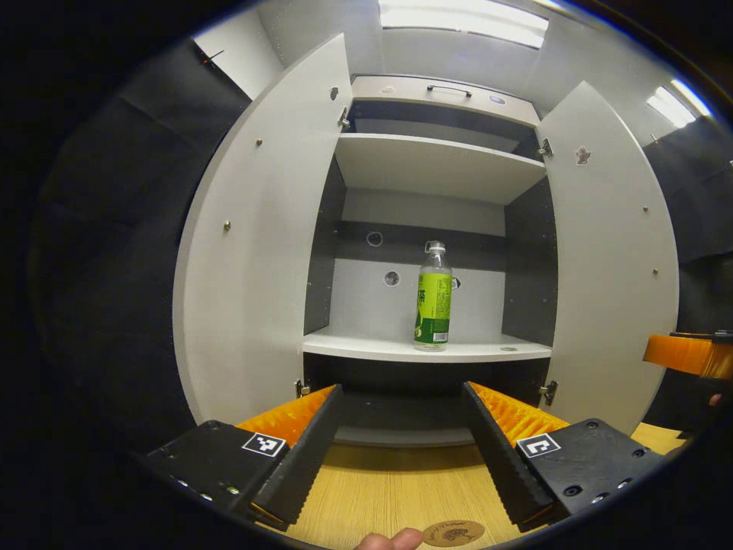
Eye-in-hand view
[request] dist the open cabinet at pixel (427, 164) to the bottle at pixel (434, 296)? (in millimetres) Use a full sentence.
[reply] The open cabinet at pixel (427, 164) and the bottle at pixel (434, 296) are 362 millimetres apart.
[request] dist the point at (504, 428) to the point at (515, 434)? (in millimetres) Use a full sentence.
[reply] The point at (504, 428) and the point at (515, 434) are 7 millimetres apart.
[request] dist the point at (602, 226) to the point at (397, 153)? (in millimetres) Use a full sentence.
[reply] The point at (602, 226) and the point at (397, 153) are 450 millimetres apart.
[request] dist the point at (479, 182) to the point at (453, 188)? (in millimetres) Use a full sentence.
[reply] The point at (479, 182) and the point at (453, 188) are 76 millimetres apart.
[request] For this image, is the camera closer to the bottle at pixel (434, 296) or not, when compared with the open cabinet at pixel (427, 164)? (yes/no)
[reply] Yes.
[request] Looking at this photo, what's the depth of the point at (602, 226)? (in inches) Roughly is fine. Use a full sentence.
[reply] Relative to the camera, the point at (602, 226) sits at a depth of 9 inches.
